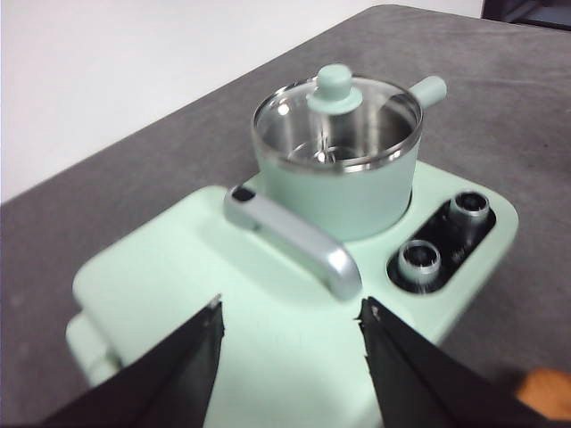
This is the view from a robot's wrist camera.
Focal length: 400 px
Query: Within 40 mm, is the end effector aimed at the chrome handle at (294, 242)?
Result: no
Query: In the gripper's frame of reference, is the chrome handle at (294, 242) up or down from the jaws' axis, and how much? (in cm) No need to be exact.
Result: down by 5 cm
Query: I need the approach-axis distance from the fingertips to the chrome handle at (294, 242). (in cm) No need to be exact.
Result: 17 cm
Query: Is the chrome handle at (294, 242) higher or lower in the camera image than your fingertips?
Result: higher
